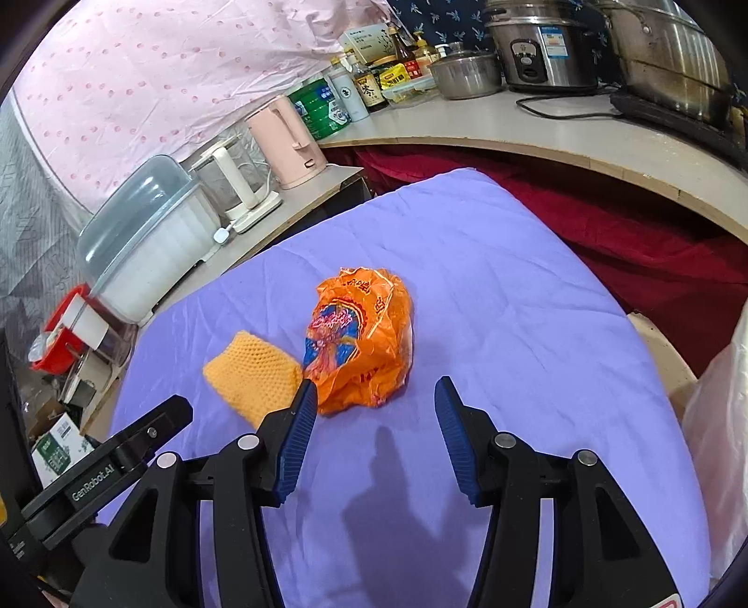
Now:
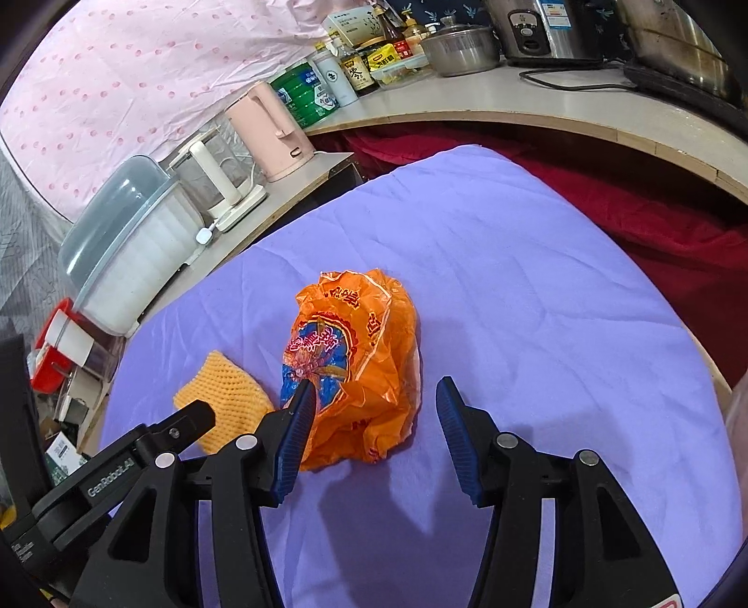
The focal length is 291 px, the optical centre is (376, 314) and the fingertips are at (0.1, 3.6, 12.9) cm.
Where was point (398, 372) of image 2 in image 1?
[397, 338]
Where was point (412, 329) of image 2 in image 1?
[407, 311]
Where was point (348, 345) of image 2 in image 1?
[359, 321]
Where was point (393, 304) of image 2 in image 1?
[394, 294]
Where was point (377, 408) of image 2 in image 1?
[381, 358]
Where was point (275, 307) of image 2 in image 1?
[296, 296]
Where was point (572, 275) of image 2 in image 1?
[534, 277]
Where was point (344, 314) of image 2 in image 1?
[358, 298]
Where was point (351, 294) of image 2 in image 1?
[364, 283]
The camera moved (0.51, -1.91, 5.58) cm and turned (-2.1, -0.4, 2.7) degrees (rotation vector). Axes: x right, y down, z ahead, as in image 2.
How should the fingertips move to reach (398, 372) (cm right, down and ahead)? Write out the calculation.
In image 1: (397, 338)
Lens distortion: small
Corrected for the turn = (397, 338) rotated by (2.1, 0.4, -2.7) degrees = (400, 326)
Parallax in y = 326 - 372 = -46 px
Pixels from centre = 326 - 314 = 12 px
Depth = (focal length * move down - pixels from centre * move ahead) / parallax = (291 * (-1.91) - 12 * 5.58) / (-46) = (-555.81 - 66.96) / (-46) = -622.77 / (-46) = 13.5 cm
Right of the camera = (x - centre x) * depth / focal length = (398 - 376) * 13.5 / 291 = 1.0 cm
Down from the camera = (y - centre y) * depth / focal length = (372 - 314) * 13.5 / 291 = 2.7 cm
From the fingertips = (right, down, depth) - fingertips = (1.0, 2.7, 13.5) - (0.1, 3.6, 12.9) = (0.9, -0.9, 0.6) cm
Between the fingers? maybe
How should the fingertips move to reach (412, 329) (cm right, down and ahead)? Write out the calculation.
In image 1: (407, 311)
Lens distortion: small
Corrected for the turn = (407, 311) rotated by (2.1, 0.4, -2.7) degrees = (409, 299)
Parallax in y = 299 - 329 = -30 px
Pixels from centre = 299 - 314 = -15 px
Depth = (focal length * move down - pixels from centre * move ahead) / parallax = (291 * (-1.91) - (-15) * 5.58) / (-30) = (-555.81 - (-83.7)) / (-30) = -472.11 / (-30) = 15.7 cm
Right of the camera = (x - centre x) * depth / focal length = (412 - 376) * 15.7 / 291 = 1.9 cm
Down from the camera = (y - centre y) * depth / focal length = (329 - 314) * 15.7 / 291 = 0.8 cm
From the fingertips = (right, down, depth) - fingertips = (1.9, 0.8, 15.7) - (0.1, 3.6, 12.9) = (1.8, -2.8, 2.8) cm
Between the fingers? no
